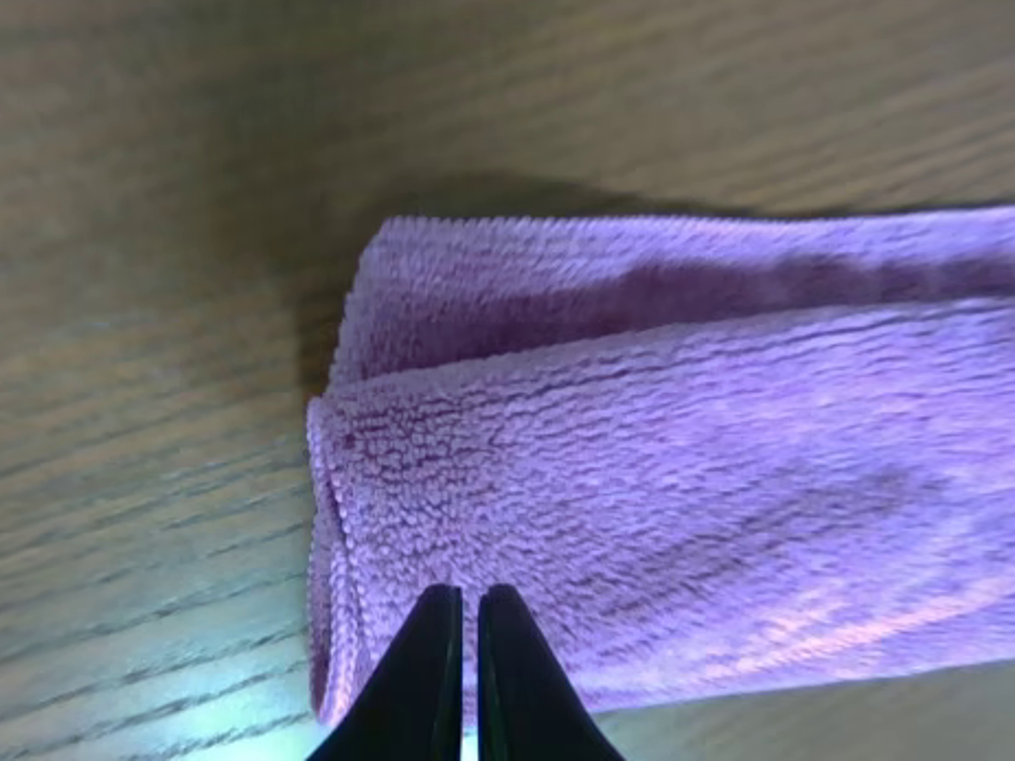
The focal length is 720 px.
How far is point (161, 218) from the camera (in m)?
0.158
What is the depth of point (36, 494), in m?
0.156
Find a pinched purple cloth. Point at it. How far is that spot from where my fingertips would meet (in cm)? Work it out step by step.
Where the fingertips would meet: pixel (458, 619), depth ~ 9.5 cm
Pinched purple cloth: pixel (779, 435), depth ~ 17.9 cm
Forward = object depth - fingertip depth = 17.9 - 9.5 = 8.4 cm
Right of the fingertips ~ 8.0 cm
Down from the fingertips ~ -1.7 cm
Total distance = sqrt(forward**2 + right**2 + down**2) = sqrt(8.4**2 + 8.0**2 + (-1.7)**2) = 11.7 cm
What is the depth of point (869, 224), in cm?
19.0
